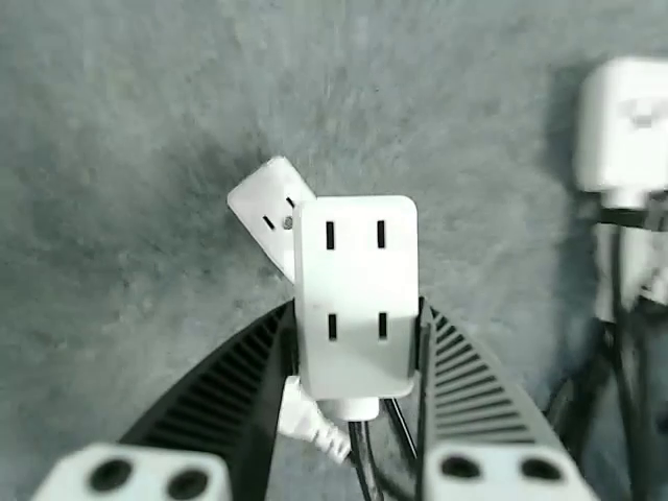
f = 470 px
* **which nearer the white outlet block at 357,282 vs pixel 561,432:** The white outlet block at 357,282
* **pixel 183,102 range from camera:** 202 millimeters
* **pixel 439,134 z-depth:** 194 millimeters
